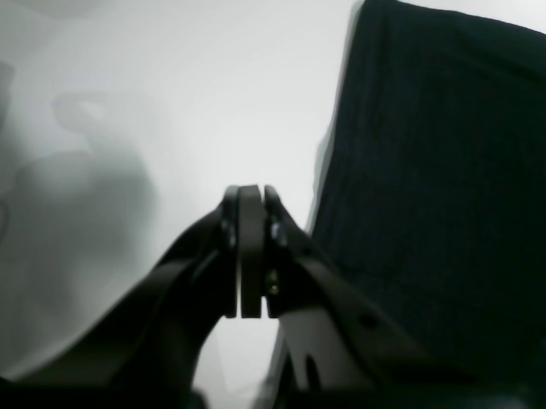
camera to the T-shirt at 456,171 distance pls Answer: 0.211 metres
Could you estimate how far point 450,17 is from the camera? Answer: 0.236 metres
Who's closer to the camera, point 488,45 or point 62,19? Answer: point 488,45
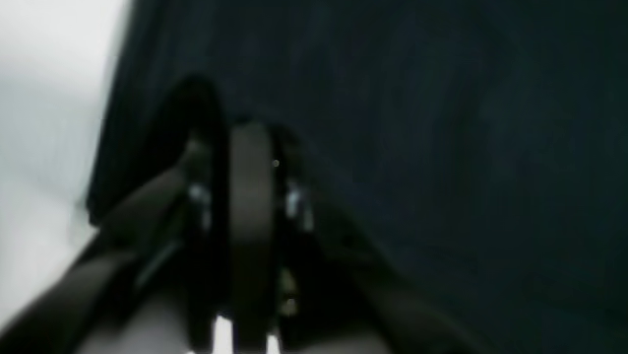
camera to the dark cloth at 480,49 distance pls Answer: 0.224 metres
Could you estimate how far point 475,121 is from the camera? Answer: 0.214 metres
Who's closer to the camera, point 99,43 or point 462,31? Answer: point 99,43
